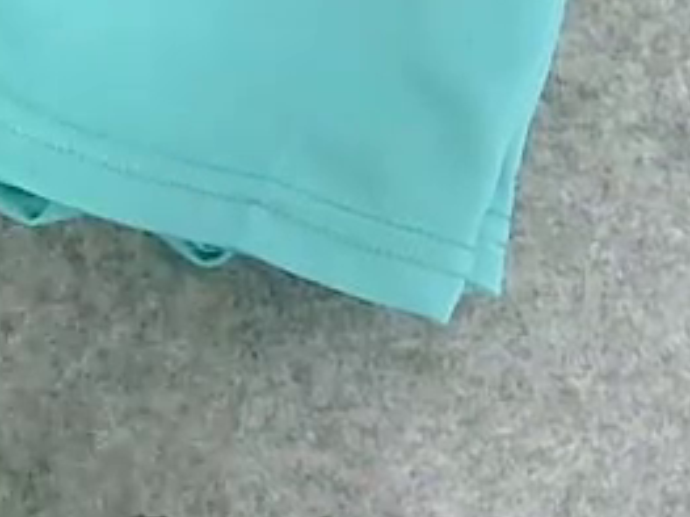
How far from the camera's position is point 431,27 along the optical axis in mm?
266

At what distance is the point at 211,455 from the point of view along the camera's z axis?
0.270 m

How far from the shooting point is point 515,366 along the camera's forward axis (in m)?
0.299

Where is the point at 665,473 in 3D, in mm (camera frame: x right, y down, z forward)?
(84, 56, 313)

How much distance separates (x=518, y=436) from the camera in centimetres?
29.8

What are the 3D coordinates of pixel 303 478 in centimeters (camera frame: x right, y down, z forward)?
(-1.0, 5.2, 27.8)

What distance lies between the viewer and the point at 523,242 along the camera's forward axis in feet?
0.987

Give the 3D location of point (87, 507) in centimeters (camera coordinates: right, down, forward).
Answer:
(-5.8, 5.6, 25.9)

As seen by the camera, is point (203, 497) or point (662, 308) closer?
point (203, 497)

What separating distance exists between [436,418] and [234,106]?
9.4 centimetres

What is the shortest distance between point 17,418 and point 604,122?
164mm

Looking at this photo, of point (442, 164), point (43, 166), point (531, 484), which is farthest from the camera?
point (531, 484)

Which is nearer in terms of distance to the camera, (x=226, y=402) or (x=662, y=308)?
(x=226, y=402)

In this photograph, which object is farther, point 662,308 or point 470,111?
point 662,308

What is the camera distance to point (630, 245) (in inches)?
12.27

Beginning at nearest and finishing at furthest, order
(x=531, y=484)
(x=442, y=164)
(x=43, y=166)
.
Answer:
(x=43, y=166), (x=442, y=164), (x=531, y=484)

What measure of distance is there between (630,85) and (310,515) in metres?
0.137

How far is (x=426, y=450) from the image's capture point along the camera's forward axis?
0.289 meters

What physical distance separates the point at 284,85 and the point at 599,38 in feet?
0.317

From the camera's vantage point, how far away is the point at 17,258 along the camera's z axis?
25.7cm

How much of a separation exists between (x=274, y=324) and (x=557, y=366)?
2.99 inches

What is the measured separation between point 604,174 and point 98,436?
0.144m

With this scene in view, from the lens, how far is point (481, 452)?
295 mm
